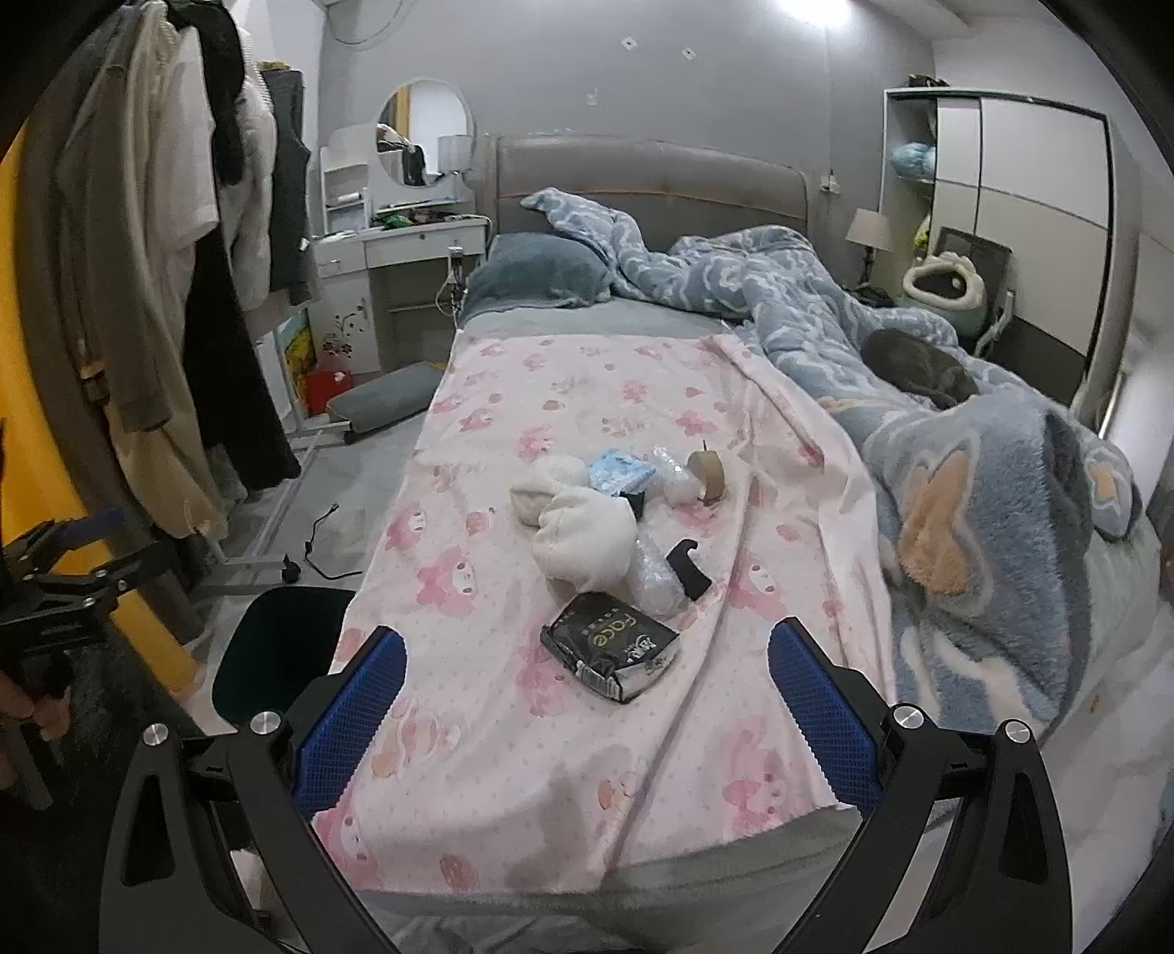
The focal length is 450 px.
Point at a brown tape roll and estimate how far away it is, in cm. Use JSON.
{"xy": [703, 465], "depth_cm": 38.7}
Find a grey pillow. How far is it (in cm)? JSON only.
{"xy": [532, 269], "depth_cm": 110.7}
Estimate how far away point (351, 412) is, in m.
1.380
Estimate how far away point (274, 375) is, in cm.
123.1
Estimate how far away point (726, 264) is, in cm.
95.8
